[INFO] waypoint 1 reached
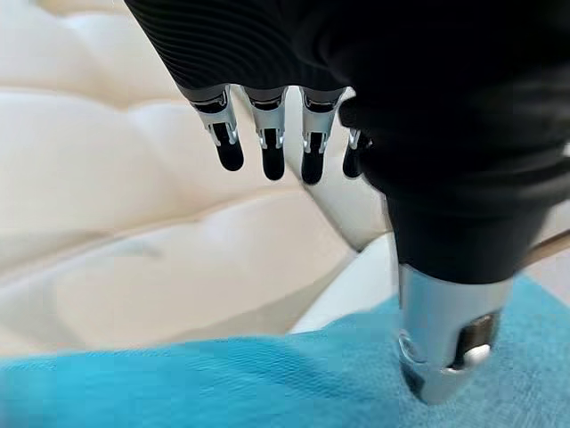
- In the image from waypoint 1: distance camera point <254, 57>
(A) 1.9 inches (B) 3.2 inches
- B
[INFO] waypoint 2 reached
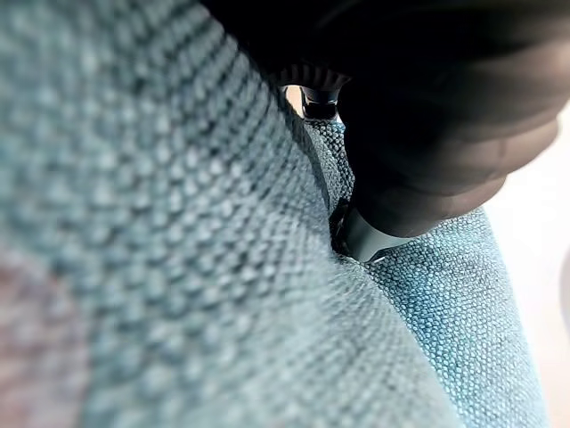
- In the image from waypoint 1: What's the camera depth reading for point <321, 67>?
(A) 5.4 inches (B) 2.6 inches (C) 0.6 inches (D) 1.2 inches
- B
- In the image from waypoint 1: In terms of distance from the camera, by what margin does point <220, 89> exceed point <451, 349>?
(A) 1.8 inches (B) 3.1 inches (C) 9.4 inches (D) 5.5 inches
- A
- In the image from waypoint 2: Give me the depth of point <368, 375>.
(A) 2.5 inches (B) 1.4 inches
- A
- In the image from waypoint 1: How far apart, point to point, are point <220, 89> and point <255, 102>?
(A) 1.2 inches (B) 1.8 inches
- A
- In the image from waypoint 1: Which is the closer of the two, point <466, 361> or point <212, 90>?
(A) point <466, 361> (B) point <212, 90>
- A
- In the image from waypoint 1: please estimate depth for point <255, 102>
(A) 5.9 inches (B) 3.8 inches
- A
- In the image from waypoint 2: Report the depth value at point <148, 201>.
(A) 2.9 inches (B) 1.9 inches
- B
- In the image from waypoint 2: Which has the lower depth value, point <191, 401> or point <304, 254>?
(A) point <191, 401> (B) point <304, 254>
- A
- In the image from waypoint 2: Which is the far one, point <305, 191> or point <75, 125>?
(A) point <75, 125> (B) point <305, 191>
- B
